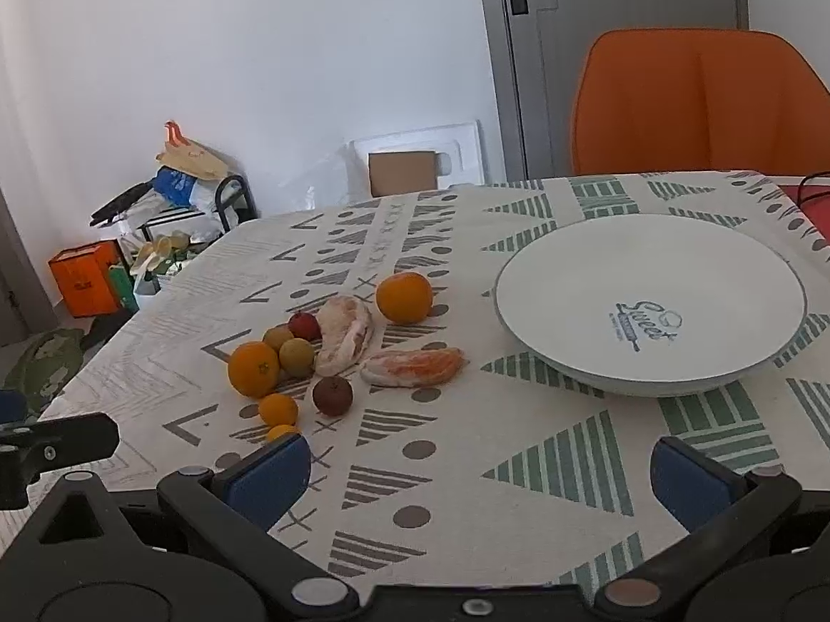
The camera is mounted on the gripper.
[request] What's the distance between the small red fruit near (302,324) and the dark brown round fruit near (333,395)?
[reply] 92mm
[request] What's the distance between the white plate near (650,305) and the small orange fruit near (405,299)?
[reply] 177mm
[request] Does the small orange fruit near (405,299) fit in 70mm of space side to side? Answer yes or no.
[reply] yes
